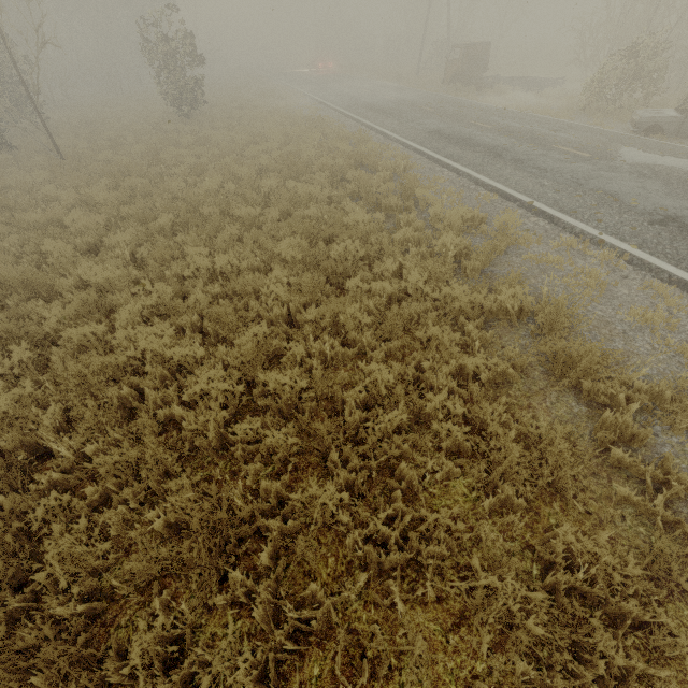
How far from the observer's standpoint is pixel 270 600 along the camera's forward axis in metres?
2.81

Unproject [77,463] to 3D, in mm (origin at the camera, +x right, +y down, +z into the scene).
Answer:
(-3203, 1443, 4141)

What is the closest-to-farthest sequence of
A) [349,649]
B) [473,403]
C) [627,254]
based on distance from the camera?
[349,649], [473,403], [627,254]

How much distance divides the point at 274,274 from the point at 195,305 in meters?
1.52

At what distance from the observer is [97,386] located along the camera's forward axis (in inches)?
181

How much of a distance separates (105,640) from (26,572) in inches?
42.3

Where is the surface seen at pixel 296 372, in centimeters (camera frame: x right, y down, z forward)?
(-63, 37, 453)

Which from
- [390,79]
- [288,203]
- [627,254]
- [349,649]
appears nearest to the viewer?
[349,649]

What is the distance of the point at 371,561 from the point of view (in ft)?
9.98

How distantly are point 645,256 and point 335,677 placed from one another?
7809 mm

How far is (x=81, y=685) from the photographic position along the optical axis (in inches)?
100

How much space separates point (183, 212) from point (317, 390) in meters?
6.60

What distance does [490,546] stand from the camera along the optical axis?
298cm

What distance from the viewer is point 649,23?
53.5ft

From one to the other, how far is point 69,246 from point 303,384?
22.1ft

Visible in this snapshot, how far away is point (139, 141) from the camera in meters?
15.9

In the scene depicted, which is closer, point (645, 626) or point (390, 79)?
point (645, 626)

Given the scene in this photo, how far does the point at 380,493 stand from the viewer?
12.1 feet

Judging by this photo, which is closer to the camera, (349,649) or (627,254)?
(349,649)

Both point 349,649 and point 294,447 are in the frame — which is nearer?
point 349,649

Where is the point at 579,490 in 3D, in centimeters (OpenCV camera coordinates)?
(243, 151, 355)

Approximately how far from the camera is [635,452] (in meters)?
3.69

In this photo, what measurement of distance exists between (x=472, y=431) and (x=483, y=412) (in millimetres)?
278
